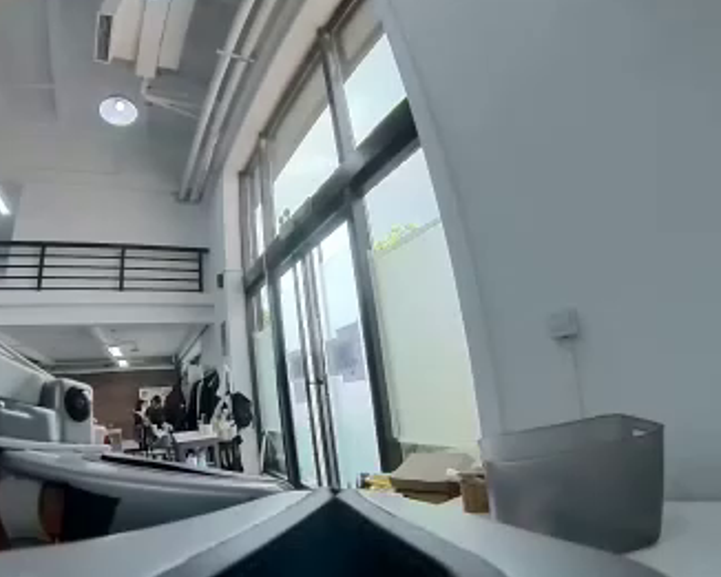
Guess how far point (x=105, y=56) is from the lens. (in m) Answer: 2.93 meters.
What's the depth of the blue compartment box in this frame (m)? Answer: There isn't a blue compartment box in this view.
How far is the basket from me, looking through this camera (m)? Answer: 0.48 meters.
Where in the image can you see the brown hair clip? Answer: I can't answer that: there isn't a brown hair clip in the photo.
